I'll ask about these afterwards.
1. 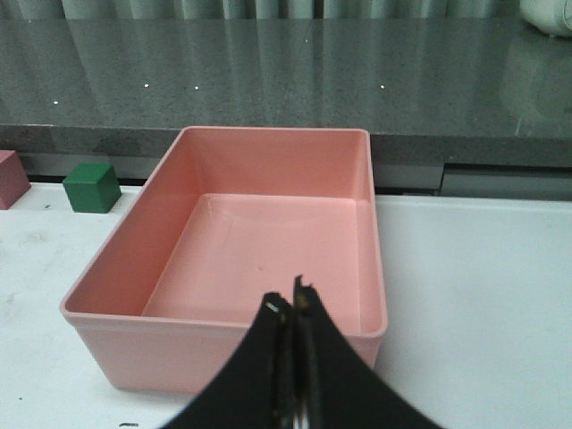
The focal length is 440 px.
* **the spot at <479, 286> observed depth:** 0.469 m.
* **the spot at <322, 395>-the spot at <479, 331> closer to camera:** The spot at <322, 395>.
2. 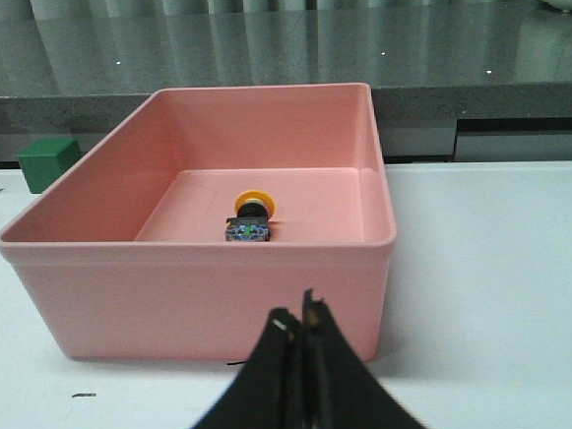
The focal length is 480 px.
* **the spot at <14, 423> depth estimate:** 0.303 m.
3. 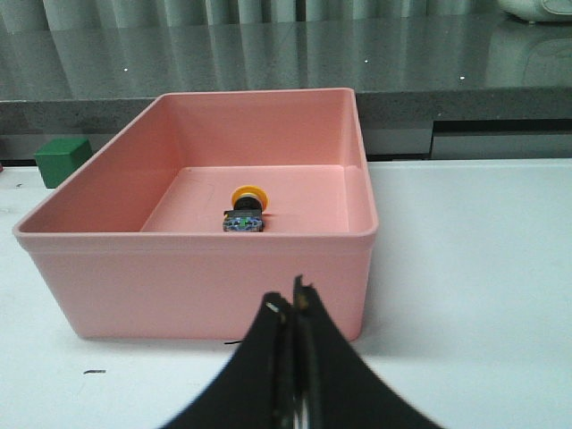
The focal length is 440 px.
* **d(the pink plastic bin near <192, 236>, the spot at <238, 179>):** 0.281 m.
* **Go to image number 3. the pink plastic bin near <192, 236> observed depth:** 0.277 m.
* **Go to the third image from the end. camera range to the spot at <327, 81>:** 0.721 m.
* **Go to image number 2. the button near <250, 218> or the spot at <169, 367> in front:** The spot at <169, 367>.
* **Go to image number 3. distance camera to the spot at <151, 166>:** 0.500 m.
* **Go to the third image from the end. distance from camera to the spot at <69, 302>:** 0.336 m.
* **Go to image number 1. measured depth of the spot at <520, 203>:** 0.584 m.
